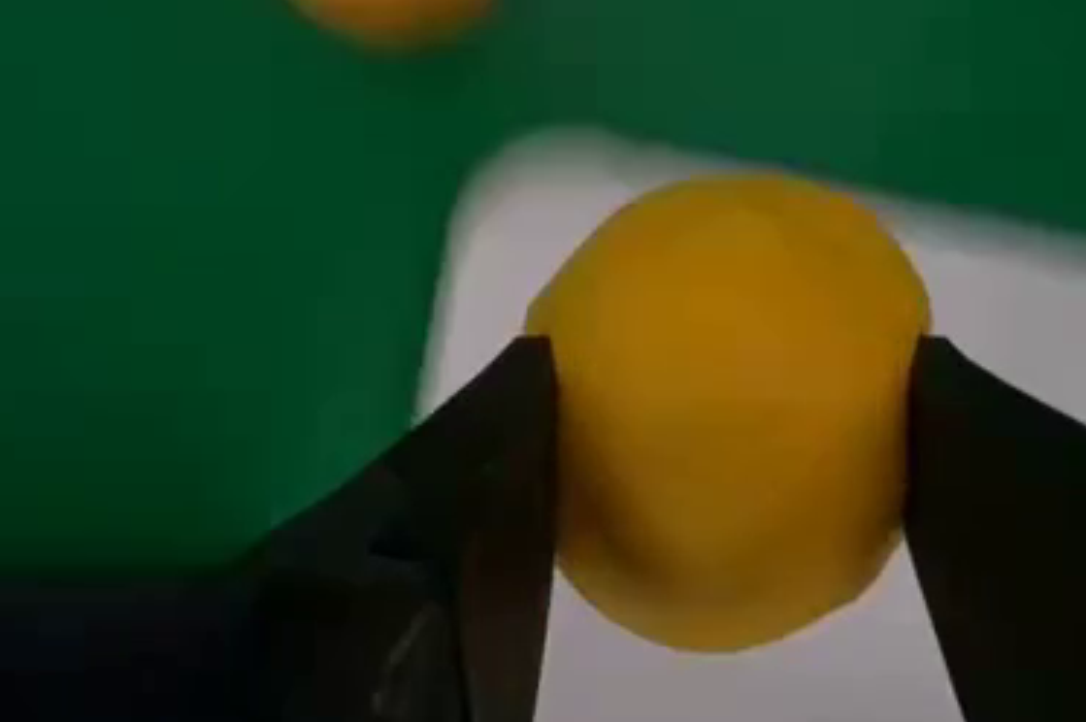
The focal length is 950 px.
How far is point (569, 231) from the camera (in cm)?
28.2
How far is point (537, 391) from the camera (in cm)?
8.9
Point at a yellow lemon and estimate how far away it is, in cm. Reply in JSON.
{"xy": [732, 312], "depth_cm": 9.8}
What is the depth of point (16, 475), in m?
0.26
